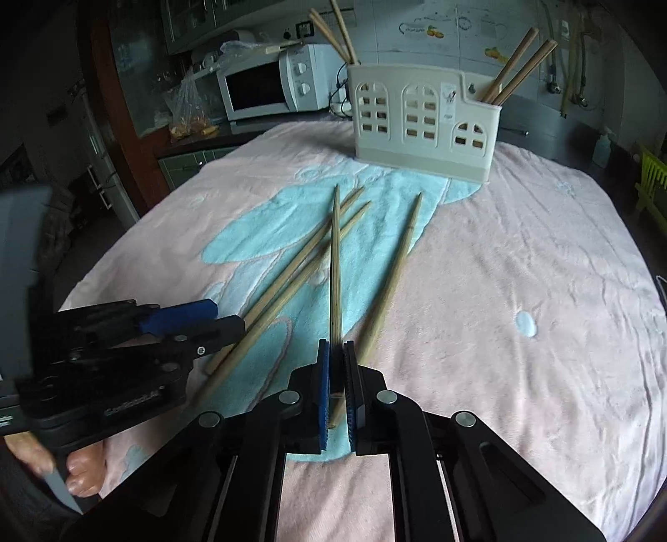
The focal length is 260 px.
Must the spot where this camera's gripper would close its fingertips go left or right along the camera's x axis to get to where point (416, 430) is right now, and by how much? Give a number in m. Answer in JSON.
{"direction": "right", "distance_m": 0.021}

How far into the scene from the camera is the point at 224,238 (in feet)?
0.81

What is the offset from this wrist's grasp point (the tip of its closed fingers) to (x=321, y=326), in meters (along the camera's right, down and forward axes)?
(-0.008, -0.008, 0.039)

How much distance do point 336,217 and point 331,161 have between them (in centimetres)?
15.8

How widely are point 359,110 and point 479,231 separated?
216 millimetres

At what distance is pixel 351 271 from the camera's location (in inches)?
7.74

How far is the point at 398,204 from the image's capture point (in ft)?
0.82

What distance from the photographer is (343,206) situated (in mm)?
254

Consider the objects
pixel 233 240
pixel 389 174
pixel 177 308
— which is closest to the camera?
pixel 177 308

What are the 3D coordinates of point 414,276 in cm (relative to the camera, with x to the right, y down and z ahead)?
(6.1, -0.5, 18.6)

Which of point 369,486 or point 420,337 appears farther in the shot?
point 420,337

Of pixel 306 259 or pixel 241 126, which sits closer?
pixel 306 259

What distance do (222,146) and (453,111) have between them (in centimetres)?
78.4

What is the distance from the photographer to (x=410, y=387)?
13.3cm

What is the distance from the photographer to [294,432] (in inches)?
2.52

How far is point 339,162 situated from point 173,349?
0.32 metres

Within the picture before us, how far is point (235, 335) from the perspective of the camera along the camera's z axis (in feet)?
0.49

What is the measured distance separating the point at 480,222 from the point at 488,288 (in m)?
0.09

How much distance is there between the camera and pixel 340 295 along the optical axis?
6.58 inches

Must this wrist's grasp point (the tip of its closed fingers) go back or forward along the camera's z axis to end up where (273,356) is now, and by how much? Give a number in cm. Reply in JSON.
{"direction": "forward", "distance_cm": 2.8}

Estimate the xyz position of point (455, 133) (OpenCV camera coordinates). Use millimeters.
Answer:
(147, -180, 243)

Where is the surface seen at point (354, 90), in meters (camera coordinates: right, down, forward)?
(0.028, -0.247, 0.259)

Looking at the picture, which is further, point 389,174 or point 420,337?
point 389,174

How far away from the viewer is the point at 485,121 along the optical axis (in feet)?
0.70

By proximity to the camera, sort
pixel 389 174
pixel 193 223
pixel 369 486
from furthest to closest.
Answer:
1. pixel 389 174
2. pixel 193 223
3. pixel 369 486

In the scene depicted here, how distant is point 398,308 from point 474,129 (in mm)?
241

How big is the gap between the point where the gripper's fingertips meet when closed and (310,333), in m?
0.04
